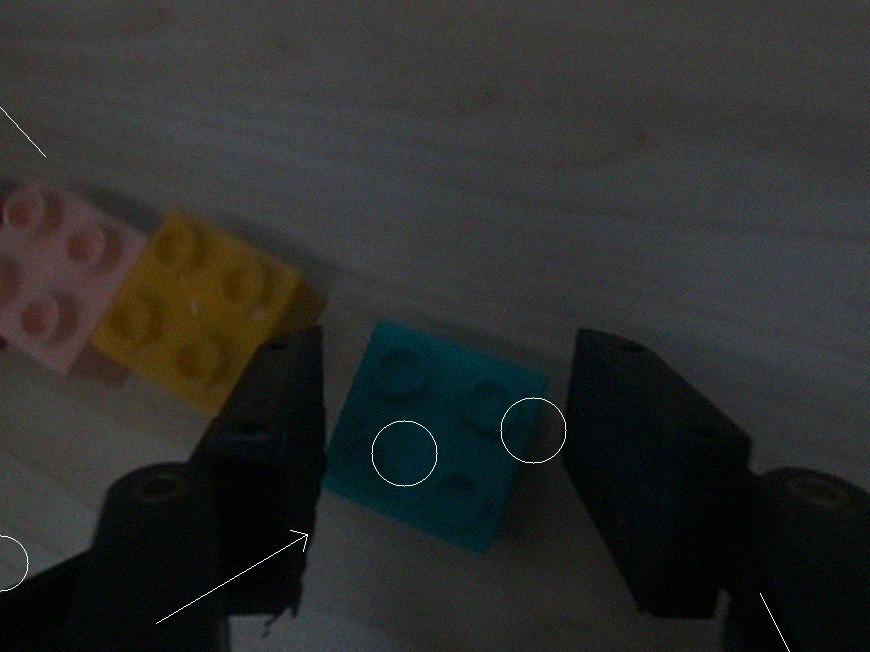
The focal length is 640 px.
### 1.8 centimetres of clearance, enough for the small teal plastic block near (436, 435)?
no

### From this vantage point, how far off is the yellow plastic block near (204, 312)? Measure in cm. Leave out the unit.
12.0

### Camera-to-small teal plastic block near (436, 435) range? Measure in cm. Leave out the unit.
11.3

